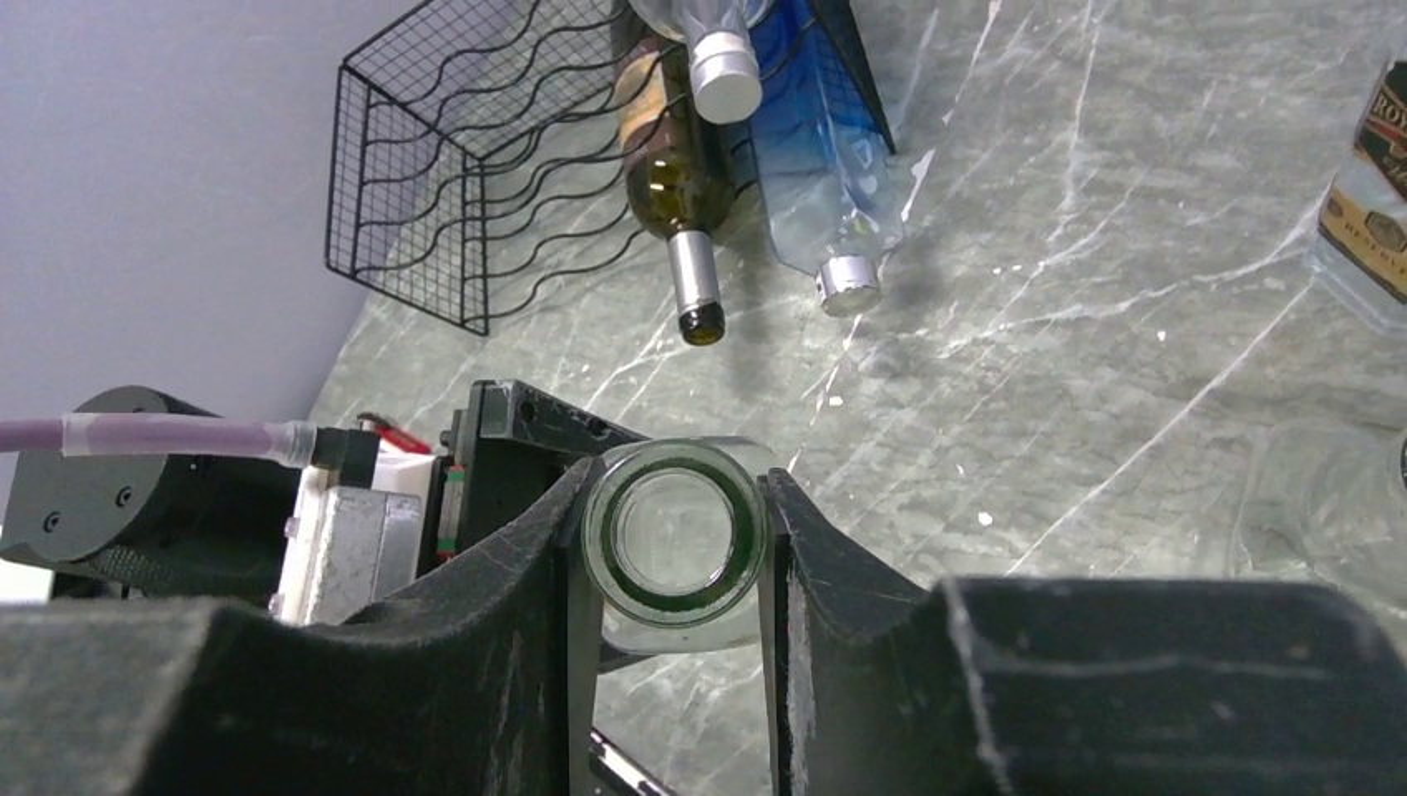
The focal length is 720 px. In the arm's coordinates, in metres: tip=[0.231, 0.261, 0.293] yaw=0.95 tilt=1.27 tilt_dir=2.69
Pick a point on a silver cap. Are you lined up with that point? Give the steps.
Silver cap: at (847, 281)
Where the gripper would land if lowered vertically: (961, 596)
Offset right in the image ≈ -0.028 m
Offset up in the image ≈ 0.162 m
Image right, in the arm's axes = (cos(yaw), sin(yaw)) = (cos(0.95), sin(0.95)) = (0.582, 0.813)
Image up, in the arm's axes = (-sin(yaw), cos(yaw)) = (-0.813, 0.582)
Move = offset right · image right + offset up · image up = -0.028 · (0.582, 0.813) + 0.162 · (-0.813, 0.582) = (-0.148, 0.072) m
Target = tip + move = (0.231, 0.261) + (-0.148, 0.072) = (0.083, 0.333) m
Distance to move = √((-0.148)² + 0.072²) = 0.165 m
Lined up (within 0.02 m)? 0.165 ≥ 0.02, so no
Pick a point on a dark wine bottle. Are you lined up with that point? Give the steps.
Dark wine bottle: at (681, 189)
Where the gripper would land if lowered vertically: (961, 596)
Offset right in the image ≈ -0.133 m
Offset up in the image ≈ 0.255 m
Image right, in the arm's axes = (cos(yaw), sin(yaw)) = (cos(0.95), sin(0.95)) = (0.582, 0.813)
Image up, in the arm's axes = (-sin(yaw), cos(yaw)) = (-0.813, 0.582)
Move = offset right · image right + offset up · image up = -0.133 · (0.582, 0.813) + 0.255 · (-0.813, 0.582) = (-0.285, 0.040) m
Target = tip + move = (0.231, 0.261) + (-0.285, 0.040) = (-0.054, 0.301) m
Distance to move = √((-0.285)² + 0.040²) = 0.288 m
Lined up (within 0.02 m)? 0.288 ≥ 0.02, so no
